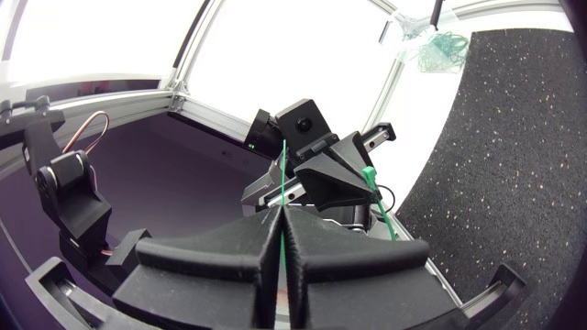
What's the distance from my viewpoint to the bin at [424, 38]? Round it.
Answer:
34 cm.
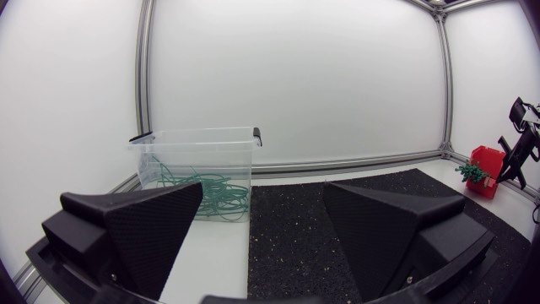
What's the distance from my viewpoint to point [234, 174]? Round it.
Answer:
34 cm.
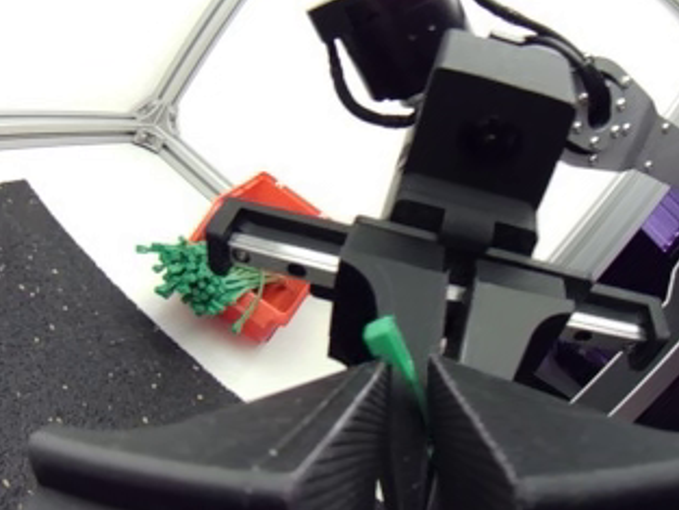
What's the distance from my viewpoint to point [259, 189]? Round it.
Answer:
70 cm.
